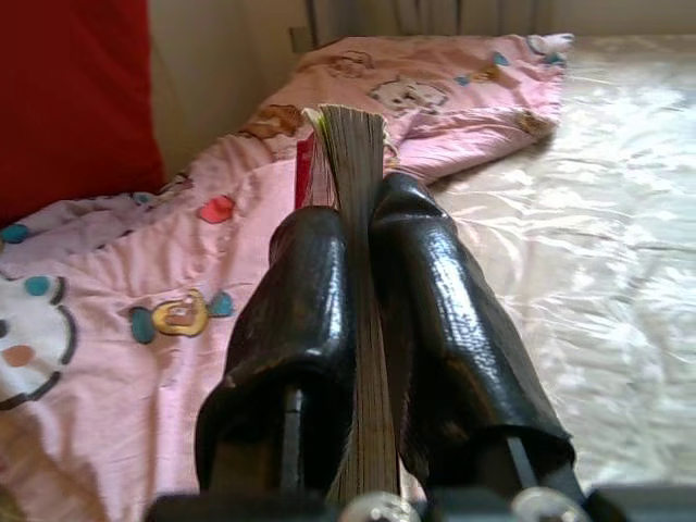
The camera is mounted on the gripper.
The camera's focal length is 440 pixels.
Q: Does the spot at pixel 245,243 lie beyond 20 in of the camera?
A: Yes.
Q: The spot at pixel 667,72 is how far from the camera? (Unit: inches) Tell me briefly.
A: Estimated at 37.5 in.
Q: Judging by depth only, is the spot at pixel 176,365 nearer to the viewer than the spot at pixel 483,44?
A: Yes.
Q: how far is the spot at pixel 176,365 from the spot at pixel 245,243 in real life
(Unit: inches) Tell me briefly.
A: 7.3 in or so.
